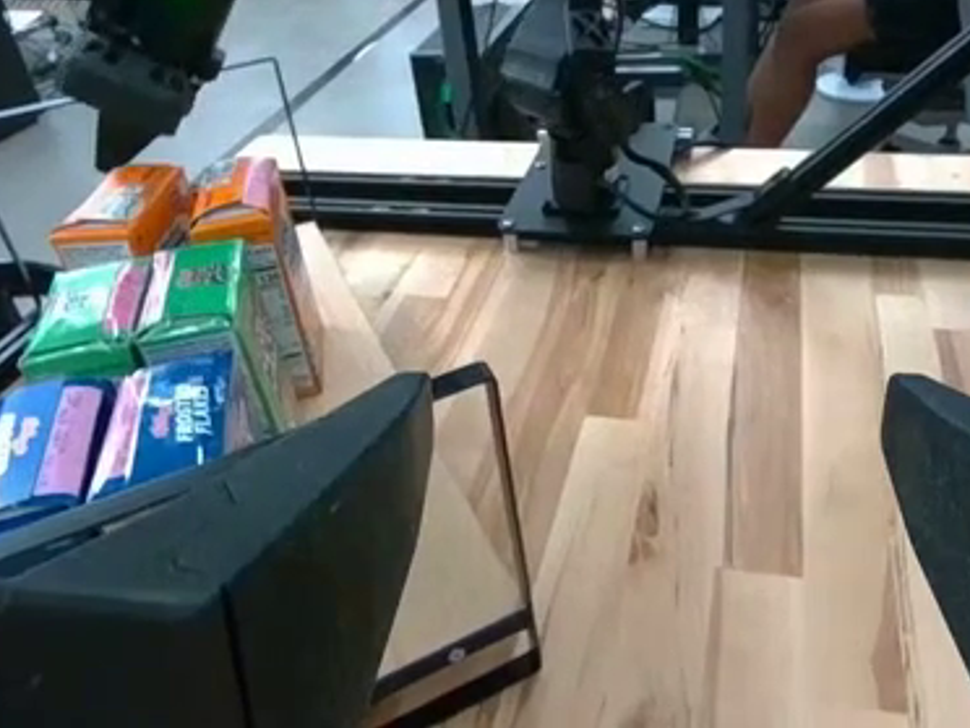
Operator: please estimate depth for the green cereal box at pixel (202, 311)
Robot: Approximately 355 mm
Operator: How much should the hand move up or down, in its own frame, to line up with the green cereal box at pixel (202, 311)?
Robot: Down by 83 mm
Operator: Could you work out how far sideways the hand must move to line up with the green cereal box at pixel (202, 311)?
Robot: Left by 176 mm
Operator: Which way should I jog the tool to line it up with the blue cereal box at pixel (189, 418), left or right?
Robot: Left
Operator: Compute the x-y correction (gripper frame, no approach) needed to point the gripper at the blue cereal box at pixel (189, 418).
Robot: Left by 153 mm, down by 96 mm
